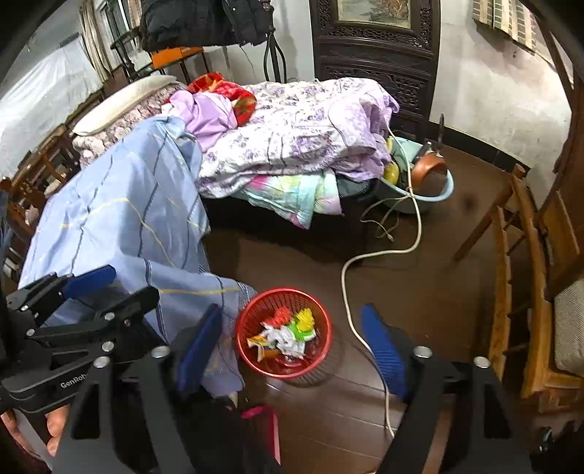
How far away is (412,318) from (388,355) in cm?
63.2

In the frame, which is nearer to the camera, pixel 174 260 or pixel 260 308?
pixel 174 260

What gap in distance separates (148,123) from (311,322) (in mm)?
706

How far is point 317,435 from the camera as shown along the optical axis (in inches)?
17.90

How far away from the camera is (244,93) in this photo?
2.594 feet

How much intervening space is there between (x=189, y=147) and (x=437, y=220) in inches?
36.46

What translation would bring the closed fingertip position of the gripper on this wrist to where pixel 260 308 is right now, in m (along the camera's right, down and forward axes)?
(-0.081, 0.108, 0.396)

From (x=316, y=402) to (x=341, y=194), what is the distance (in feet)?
1.782

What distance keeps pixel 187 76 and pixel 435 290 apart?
6.712 ft

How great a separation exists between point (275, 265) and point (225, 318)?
0.332 m

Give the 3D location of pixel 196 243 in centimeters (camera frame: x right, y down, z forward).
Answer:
(-24.7, -1.4, 53.6)

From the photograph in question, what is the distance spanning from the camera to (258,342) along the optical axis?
18.86 inches

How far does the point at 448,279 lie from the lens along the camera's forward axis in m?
0.639

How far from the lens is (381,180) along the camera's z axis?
2.233 ft

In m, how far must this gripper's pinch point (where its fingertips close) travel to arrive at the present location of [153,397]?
0.093

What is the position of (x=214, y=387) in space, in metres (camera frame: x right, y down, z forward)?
(-0.153, 0.272, 0.359)

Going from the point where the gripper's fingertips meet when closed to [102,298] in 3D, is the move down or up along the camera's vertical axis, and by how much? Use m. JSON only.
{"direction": "down", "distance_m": 0.031}

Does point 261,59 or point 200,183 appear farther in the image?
point 261,59

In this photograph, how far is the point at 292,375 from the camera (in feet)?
1.301

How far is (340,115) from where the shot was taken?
394mm

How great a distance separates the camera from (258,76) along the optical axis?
114.9 centimetres

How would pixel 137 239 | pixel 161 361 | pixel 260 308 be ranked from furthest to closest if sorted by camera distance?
pixel 260 308 → pixel 137 239 → pixel 161 361

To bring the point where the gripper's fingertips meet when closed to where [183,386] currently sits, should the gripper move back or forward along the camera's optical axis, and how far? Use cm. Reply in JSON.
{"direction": "back", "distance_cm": 6.9}

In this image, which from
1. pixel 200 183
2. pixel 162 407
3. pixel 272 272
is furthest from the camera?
pixel 272 272

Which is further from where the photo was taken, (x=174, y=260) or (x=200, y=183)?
(x=200, y=183)

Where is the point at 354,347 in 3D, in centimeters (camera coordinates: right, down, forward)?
(17.5, 28.1, 58.2)

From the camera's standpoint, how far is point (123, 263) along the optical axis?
0.220 m
